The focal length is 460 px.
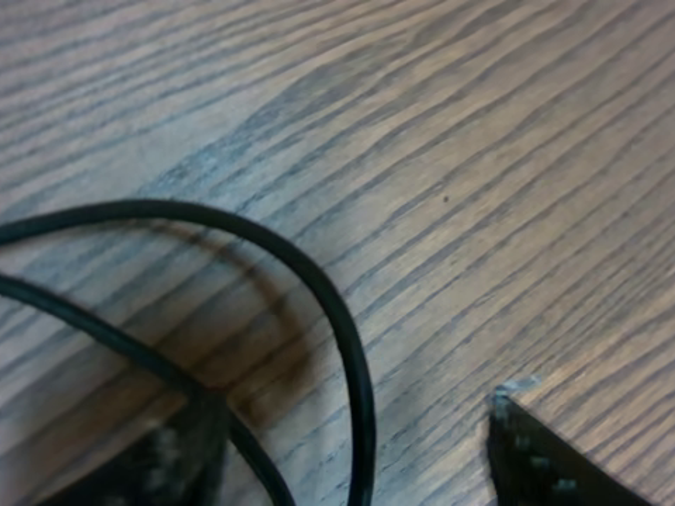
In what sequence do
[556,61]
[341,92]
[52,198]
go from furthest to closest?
1. [556,61]
2. [341,92]
3. [52,198]

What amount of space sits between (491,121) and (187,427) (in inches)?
5.14

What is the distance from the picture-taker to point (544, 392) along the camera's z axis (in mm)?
148

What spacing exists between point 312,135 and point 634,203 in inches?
4.83

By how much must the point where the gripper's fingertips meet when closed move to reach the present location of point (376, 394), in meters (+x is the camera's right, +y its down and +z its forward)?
(0.007, 0.008, 0.039)

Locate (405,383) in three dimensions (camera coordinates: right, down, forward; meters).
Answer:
(0.021, 0.039, 0.137)

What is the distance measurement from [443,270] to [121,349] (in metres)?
0.093

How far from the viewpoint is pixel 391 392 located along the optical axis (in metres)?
0.135

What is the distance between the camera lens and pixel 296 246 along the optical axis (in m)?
0.132

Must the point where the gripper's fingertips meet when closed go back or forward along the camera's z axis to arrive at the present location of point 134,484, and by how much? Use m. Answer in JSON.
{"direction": "back", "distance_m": 0.035}

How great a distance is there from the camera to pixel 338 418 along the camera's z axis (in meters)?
0.131

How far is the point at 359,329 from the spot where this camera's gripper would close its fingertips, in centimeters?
4.1

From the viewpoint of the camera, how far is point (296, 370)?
5.10 inches

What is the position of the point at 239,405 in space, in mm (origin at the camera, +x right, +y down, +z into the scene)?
(-26, 41, 125)

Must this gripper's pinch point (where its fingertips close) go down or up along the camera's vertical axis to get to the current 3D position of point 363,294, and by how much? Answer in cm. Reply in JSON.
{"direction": "up", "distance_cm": 2.2}

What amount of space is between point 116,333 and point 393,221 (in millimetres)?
82

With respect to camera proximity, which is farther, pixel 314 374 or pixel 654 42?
pixel 654 42

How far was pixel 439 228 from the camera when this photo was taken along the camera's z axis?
0.472 ft

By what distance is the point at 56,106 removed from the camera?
121 mm

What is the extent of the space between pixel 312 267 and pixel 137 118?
0.204 feet

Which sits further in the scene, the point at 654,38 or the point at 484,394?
the point at 654,38

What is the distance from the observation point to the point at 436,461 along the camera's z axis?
0.448 feet

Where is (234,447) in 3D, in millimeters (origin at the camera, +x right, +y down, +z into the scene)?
(-28, 52, 124)

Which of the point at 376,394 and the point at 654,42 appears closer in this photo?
the point at 376,394

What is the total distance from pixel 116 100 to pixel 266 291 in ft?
0.213

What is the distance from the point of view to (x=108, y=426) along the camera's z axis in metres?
0.117

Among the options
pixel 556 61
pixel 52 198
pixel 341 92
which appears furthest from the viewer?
pixel 556 61
